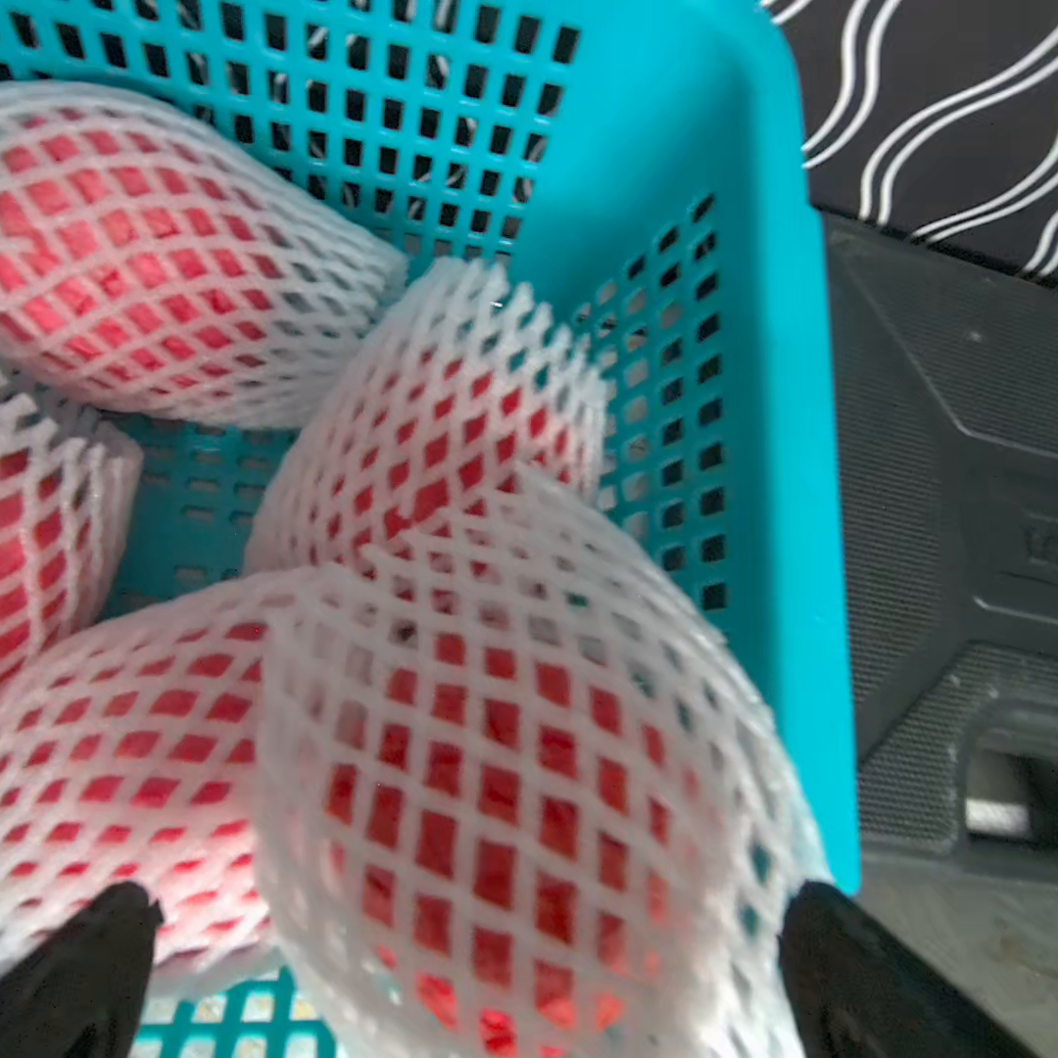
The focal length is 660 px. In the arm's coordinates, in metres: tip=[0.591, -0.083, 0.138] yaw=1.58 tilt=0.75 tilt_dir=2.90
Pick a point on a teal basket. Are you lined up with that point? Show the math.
Teal basket: pixel (568, 136)
Where the gripper would land, going straight down: (465, 917)
Gap right in the picture ≈ 0.037 m
Gap up in the picture ≈ 0.175 m
Picture right, in the arm's axes = (cos(yaw), sin(yaw)) = (cos(1.58), sin(1.58)) = (-0.009, 1.000)
Picture up, in the arm's axes = (-sin(yaw), cos(yaw)) = (-1.000, -0.009)
Move = gap right × picture right + gap up × picture up = 0.037 × (-0.009, 1.000) + 0.175 × (-1.000, -0.009) = (-0.175, 0.035) m
Target = tip + move = (0.591, -0.083) + (-0.175, 0.035) = (0.416, -0.048) m
Length of the move = √((-0.175)² + 0.035²) = 0.178 m
Lined up (within 0.02 m)? 0.178 ≥ 0.02, so no
